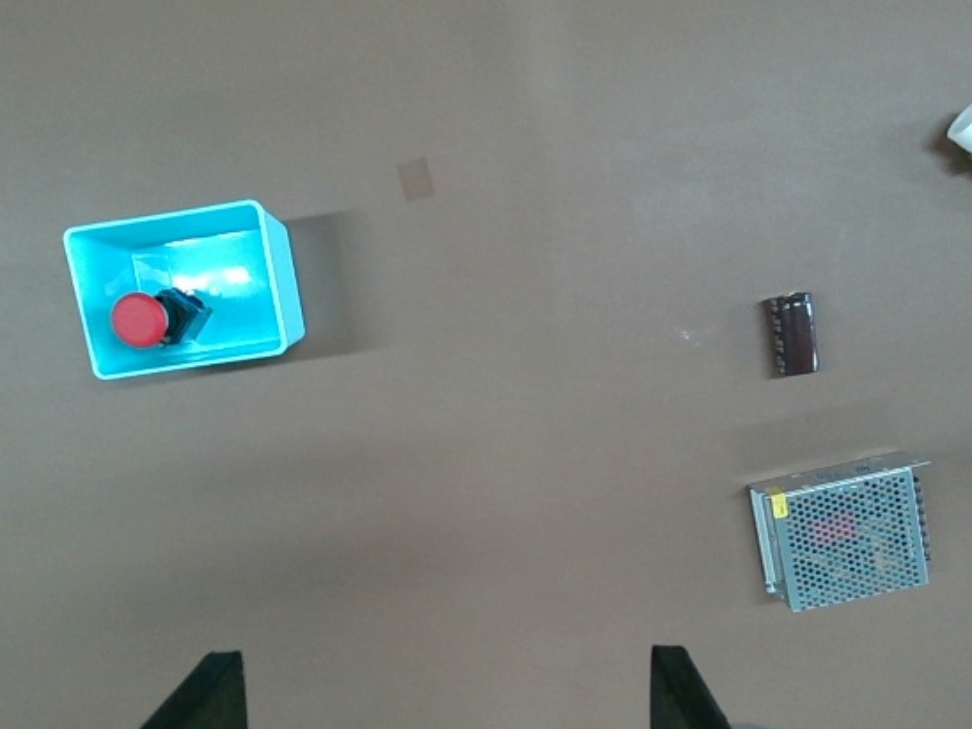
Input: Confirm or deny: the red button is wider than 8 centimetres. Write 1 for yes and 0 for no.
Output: 0
